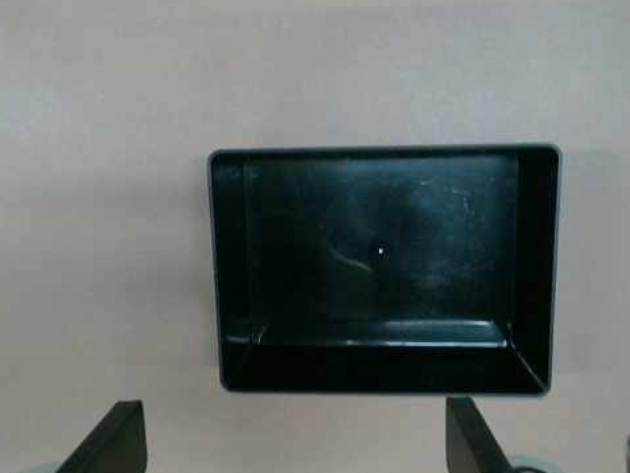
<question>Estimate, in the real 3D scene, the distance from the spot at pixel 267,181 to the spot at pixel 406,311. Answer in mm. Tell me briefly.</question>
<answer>Roughly 215 millimeters.</answer>
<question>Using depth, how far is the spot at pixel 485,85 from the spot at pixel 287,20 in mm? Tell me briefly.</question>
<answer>Around 221 millimeters, point to point.</answer>
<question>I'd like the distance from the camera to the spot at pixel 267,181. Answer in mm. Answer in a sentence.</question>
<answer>I'd estimate 573 millimeters.</answer>
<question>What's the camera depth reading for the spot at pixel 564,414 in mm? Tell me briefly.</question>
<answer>Depth: 583 millimeters.</answer>
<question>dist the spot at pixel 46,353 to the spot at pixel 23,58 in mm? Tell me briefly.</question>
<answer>352 millimeters or so.</answer>
